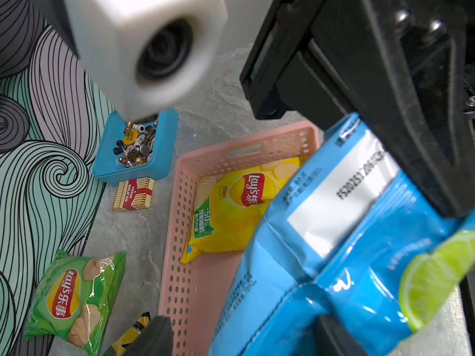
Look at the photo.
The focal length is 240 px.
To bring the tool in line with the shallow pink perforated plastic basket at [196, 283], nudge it left.
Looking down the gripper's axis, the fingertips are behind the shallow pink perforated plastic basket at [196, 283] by twenty-four centimetres.
